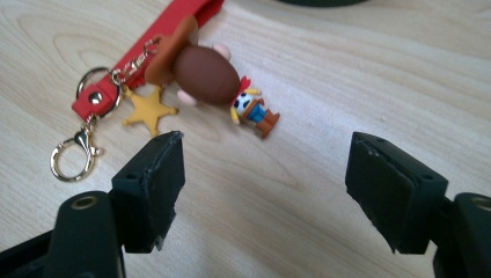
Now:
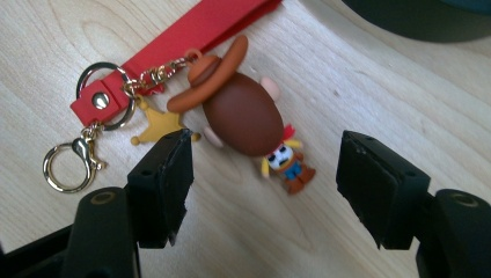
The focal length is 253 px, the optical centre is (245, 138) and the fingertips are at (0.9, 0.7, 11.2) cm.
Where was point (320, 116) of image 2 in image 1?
[272, 74]
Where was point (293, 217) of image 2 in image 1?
[272, 159]
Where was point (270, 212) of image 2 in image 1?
[251, 160]
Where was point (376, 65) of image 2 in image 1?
[305, 30]
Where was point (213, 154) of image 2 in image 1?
[192, 122]
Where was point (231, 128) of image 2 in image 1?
[195, 78]
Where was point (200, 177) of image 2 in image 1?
[184, 143]
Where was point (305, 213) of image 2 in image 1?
[282, 153]
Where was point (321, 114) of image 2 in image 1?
[272, 72]
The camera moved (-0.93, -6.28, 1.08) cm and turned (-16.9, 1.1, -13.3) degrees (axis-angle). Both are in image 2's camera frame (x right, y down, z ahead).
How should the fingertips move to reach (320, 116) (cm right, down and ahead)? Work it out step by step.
Same point in image 1: (272, 74)
Lens distortion: small
Corrected for the turn = (272, 74) rotated by (16.9, -1.1, 13.3) degrees = (295, -5)
Disparity in y = -5 - 116 = -121 px
Pixels from centre = -5 - 138 = -143 px
Depth = (focal length × move down - pixels from centre × move ahead) / disparity = (253 × (-6.28) - (-143) × 1.08) / (-121) = (-1588.84 - (-154.44)) / (-121) = -1434.4 / (-121) = 11.9 cm
Right of the camera = (x - centre x) × depth / focal length = (320 - 245) × 11.9 / 253 = 3.5 cm
Down from the camera = (y - centre y) × depth / focal length = (116 - 138) × 11.9 / 253 = -1.0 cm
Offset = (right, down, depth) - fingertips = (3.5, -1.0, 11.9) - (0.9, 0.7, 11.2) = (2.6, -1.7, 0.7) cm
Between the fingers? maybe
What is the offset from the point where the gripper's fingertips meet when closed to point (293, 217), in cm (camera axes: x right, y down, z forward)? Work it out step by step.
Same point in image 1: (272, 159)
Lens distortion: small
Corrected for the turn = (272, 159) rotated by (16.9, -1.1, 13.3) degrees = (271, 89)
Disparity in y = 89 - 217 = -128 px
Pixels from centre = 89 - 138 = -49 px
Depth = (focal length × move down - pixels from centre × move ahead) / disparity = (253 × (-6.28) - (-49) × 1.08) / (-128) = (-1588.84 - (-52.92)) / (-128) = -1535.92 / (-128) = 12.0 cm
Right of the camera = (x - centre x) × depth / focal length = (293 - 245) × 12.0 / 253 = 2.3 cm
Down from the camera = (y - centre y) × depth / focal length = (217 - 138) × 12.0 / 253 = 3.7 cm
Offset = (right, down, depth) - fingertips = (2.3, 3.7, 12.0) - (0.9, 0.7, 11.2) = (1.4, 3.0, 0.8) cm
Between the fingers? no
